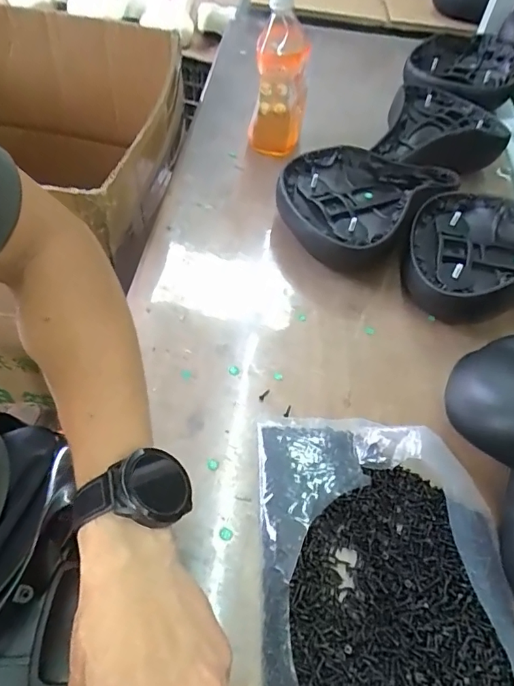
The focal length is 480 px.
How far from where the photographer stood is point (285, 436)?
448mm

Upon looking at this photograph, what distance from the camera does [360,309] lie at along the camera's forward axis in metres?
0.564

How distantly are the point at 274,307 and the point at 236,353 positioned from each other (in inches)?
3.07

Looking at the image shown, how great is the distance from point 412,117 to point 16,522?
73.5cm

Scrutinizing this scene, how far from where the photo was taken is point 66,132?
0.955 meters

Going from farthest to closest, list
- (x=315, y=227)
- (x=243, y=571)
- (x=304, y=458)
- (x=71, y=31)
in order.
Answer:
1. (x=71, y=31)
2. (x=315, y=227)
3. (x=304, y=458)
4. (x=243, y=571)

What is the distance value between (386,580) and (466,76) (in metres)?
0.791

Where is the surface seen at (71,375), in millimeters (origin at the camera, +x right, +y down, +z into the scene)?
(-121, 21, 309)

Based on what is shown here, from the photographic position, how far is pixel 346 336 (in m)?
0.542

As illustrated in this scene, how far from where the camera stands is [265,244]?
1.982ft

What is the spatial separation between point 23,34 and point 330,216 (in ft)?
2.246

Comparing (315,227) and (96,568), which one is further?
(315,227)

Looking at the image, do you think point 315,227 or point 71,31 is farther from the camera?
point 71,31

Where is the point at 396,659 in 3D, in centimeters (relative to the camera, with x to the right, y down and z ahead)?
(10.0, 22.6, 34.0)

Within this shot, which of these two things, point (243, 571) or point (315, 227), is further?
point (315, 227)

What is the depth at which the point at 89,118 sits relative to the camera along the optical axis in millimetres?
931

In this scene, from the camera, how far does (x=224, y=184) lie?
2.173 feet

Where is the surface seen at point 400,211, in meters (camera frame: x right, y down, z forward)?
(0.163, -0.149, 0.556)

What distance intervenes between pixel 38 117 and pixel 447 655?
1.066 meters

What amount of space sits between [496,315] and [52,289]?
45.7cm

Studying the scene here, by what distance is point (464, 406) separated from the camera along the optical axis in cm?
41.7

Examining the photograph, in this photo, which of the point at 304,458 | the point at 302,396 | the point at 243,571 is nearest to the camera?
the point at 243,571

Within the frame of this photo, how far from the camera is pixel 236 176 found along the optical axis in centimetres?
68.2
